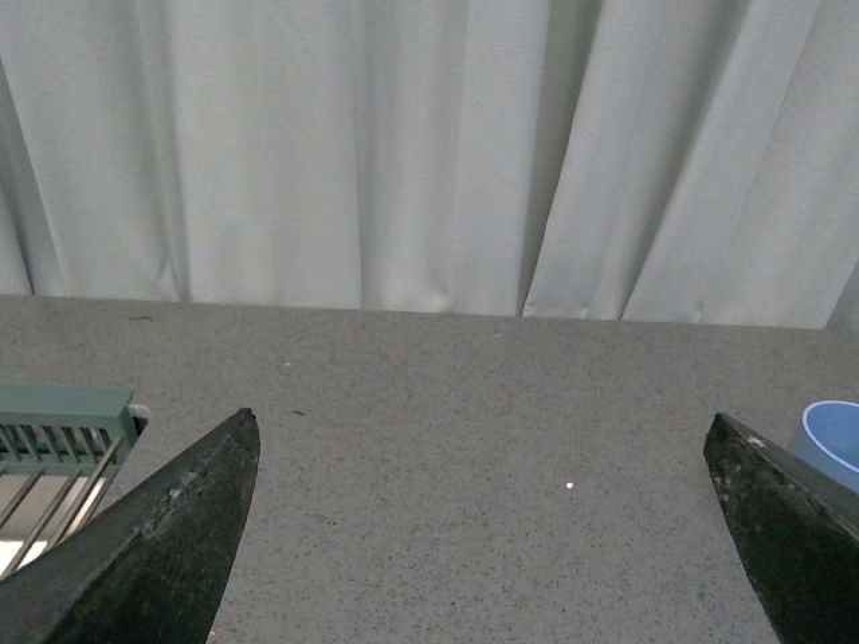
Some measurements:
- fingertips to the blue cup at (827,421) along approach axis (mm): 226
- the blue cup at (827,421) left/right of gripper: right
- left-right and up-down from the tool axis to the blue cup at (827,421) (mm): right: 285, down: 188
